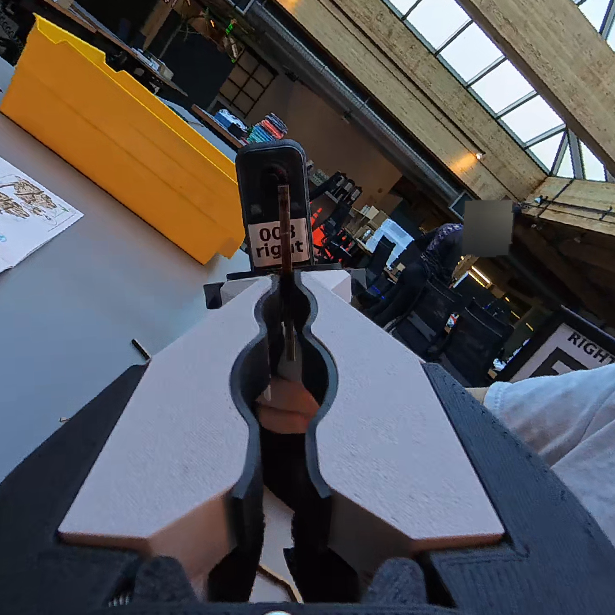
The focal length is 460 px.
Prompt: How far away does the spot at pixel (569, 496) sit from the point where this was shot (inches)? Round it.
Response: About 3 inches

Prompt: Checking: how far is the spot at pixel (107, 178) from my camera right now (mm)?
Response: About 509 millimetres

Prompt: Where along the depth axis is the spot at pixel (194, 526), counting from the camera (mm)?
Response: About 66 millimetres

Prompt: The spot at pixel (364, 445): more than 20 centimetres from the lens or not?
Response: No

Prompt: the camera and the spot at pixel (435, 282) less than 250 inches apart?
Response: Yes

